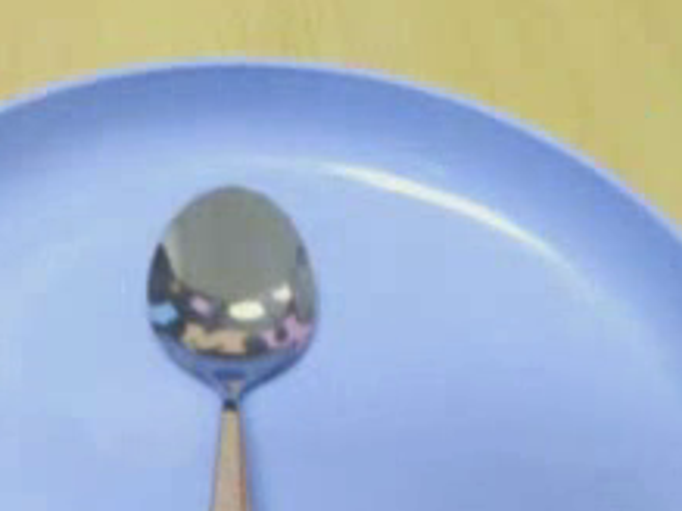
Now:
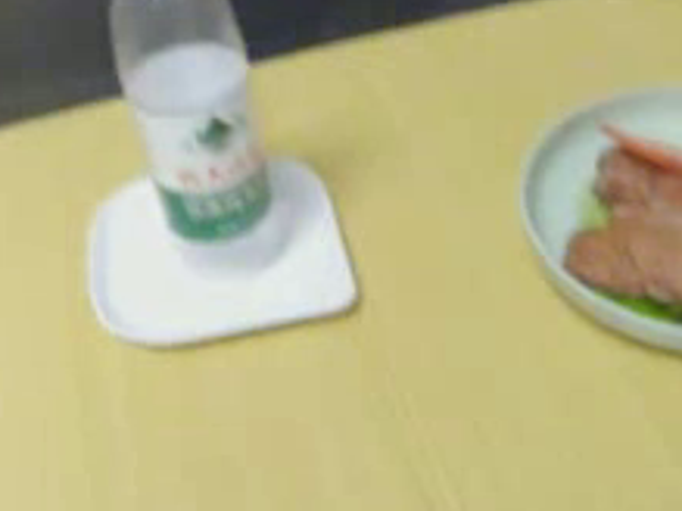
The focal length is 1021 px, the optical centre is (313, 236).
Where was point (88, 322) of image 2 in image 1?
out of view
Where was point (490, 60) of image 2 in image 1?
out of view
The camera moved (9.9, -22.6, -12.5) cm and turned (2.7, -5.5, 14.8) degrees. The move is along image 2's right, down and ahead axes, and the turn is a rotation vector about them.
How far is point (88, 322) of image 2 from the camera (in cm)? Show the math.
In image 1: out of view, so can't triangulate
Depth by eye ≈ 57.1 cm
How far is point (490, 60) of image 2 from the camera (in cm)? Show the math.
In image 1: out of view, so can't triangulate
Depth by eye ≈ 74.3 cm
